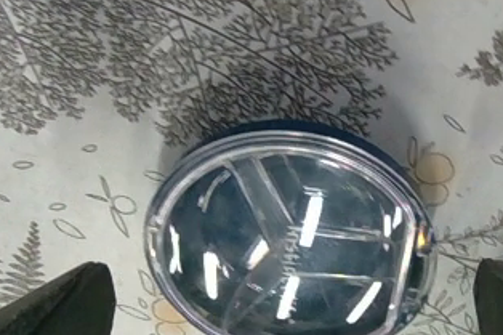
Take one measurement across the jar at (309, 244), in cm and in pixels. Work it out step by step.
Real span: about 7.4 cm
Edges: (147, 237), (430, 250)
Apparent span = sqrt((430 - 147)^2 + (250 - 237)^2) = 283 px
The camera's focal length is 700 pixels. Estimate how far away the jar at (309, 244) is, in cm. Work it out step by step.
Distance = focal length * real span / apparent span = 700 * 7.4 / 283 = 18.3 cm
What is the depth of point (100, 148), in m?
0.186
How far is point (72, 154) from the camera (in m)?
0.188
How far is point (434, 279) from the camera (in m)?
0.196
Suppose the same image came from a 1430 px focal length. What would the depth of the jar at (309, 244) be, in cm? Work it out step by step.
Distance = focal length * real span / apparent span = 1430 * 7.4 / 283 = 37.4 cm
